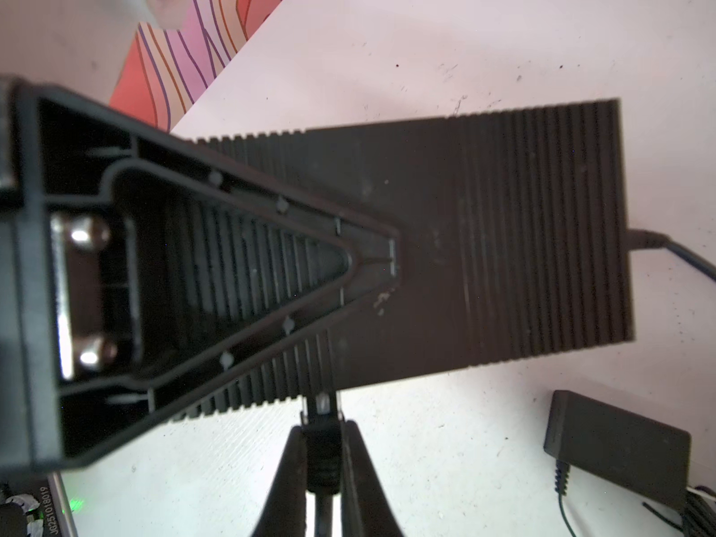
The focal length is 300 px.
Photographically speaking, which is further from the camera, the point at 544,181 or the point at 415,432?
the point at 415,432

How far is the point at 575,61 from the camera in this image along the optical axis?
10.70 inches

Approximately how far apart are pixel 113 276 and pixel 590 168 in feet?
0.41

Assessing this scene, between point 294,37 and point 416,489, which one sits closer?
point 416,489

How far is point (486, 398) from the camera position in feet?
0.68

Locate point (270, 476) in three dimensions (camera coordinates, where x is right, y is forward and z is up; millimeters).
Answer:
(-67, 221, -147)

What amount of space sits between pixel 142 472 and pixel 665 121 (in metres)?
0.48

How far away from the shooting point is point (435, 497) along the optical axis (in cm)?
19.7

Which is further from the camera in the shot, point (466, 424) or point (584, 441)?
point (466, 424)

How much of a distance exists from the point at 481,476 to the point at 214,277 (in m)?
0.20

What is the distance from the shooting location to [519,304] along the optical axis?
0.295 feet

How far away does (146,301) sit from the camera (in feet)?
0.20

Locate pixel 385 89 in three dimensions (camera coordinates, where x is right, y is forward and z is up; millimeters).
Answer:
(26, 311, 171)

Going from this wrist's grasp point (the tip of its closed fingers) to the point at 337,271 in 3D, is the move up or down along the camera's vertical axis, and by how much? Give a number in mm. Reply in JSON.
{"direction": "up", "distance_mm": 49}

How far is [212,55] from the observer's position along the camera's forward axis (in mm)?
428

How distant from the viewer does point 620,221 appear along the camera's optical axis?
0.310ft

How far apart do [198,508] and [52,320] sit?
25.7 cm

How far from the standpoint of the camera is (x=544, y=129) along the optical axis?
91 millimetres

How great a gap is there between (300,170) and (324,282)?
0.03 m

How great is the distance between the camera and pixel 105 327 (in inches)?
2.18

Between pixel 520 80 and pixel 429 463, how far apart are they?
0.968 ft

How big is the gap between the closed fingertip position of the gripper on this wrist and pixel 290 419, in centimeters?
15.5

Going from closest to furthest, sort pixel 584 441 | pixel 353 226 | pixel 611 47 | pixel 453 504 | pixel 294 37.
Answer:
pixel 353 226
pixel 584 441
pixel 453 504
pixel 611 47
pixel 294 37

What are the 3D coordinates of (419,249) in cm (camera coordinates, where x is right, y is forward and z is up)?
(1.6, 8.4, 0.5)

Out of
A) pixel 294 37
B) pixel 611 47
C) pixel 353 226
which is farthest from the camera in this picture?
pixel 294 37

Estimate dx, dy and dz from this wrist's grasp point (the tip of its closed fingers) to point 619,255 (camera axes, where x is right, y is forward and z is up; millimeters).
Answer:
(86, 2, 53)

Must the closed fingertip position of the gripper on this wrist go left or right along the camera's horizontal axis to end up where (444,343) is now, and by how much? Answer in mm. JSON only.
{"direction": "right", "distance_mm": 36}
